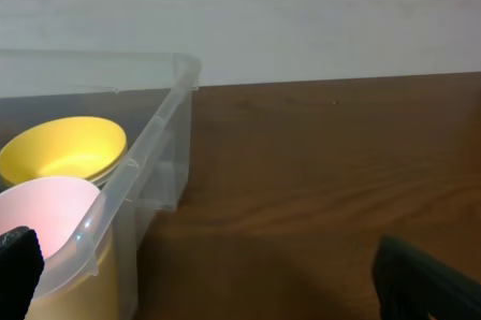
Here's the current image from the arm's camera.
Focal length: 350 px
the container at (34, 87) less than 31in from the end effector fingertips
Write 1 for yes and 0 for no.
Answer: 1
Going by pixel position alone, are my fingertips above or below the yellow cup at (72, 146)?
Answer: below
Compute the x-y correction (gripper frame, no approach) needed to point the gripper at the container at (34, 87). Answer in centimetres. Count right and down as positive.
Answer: [-19.8, 4.9]
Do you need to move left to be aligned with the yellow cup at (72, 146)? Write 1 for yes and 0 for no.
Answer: 1
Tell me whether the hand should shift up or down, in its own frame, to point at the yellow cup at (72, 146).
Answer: down
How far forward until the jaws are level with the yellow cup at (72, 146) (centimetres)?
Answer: 24.6
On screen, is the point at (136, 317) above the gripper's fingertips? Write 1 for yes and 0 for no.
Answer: 0
